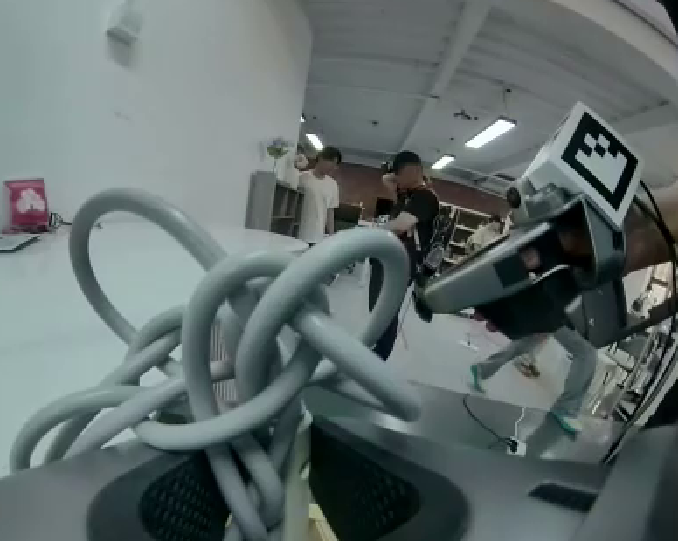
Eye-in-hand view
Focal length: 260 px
The additional distance from the camera to the spot at [201, 112], beyond the spot at [299, 431], is 0.785 metres.
In camera coordinates, the spot at [102, 330] has a depth of 0.144 metres.
The camera depth at the spot at [474, 191] is 4.757 metres.
Seen from the camera, of the spot at [224, 194] and the spot at [58, 206] the further one is the spot at [224, 194].
